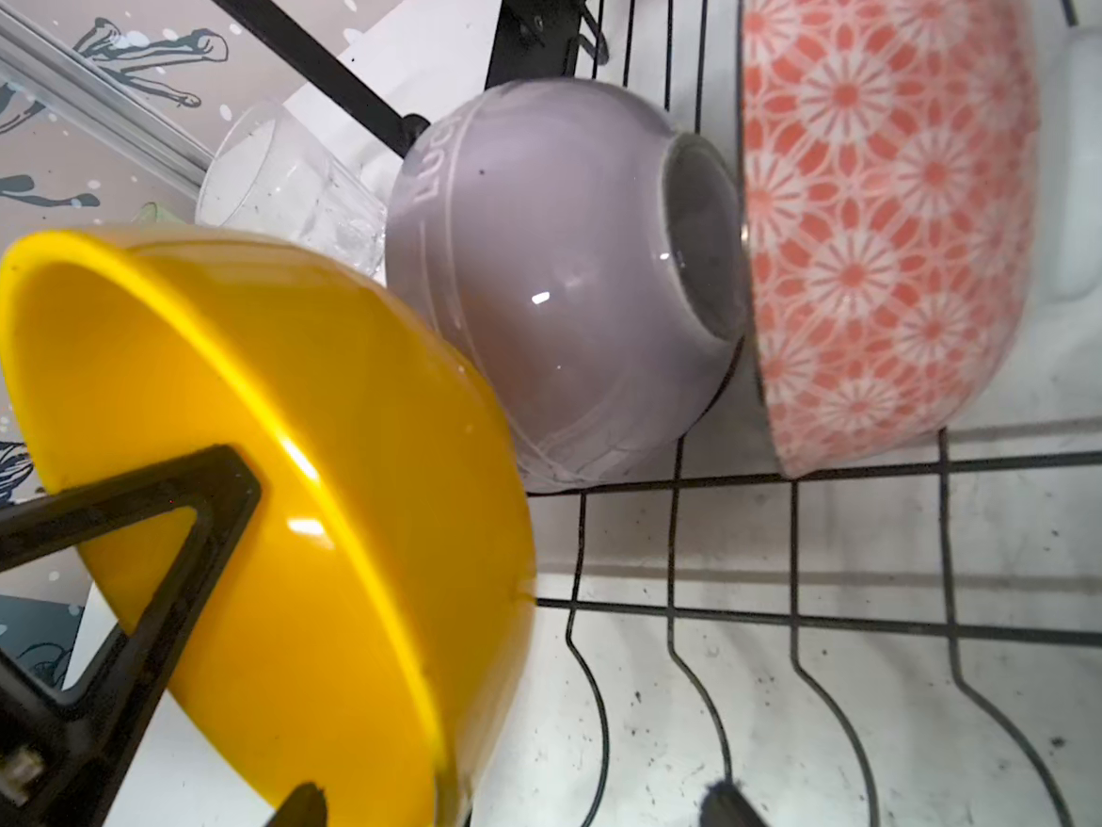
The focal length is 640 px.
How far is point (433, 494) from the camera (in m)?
0.091
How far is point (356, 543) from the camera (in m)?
0.078
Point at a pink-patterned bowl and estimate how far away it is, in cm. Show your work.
Location: (885, 187)
Opposite edges: (743, 193), (1038, 193)
Span in the image = 1038 - 743 = 295 px
Physical span ≈ 4.9 cm
Depth = focal length · physical span / span in the image = 640 · 4.9 / 295 = 10.6 cm
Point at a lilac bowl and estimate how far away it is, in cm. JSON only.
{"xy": [543, 286], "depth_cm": 14.8}
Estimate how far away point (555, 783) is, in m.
0.220
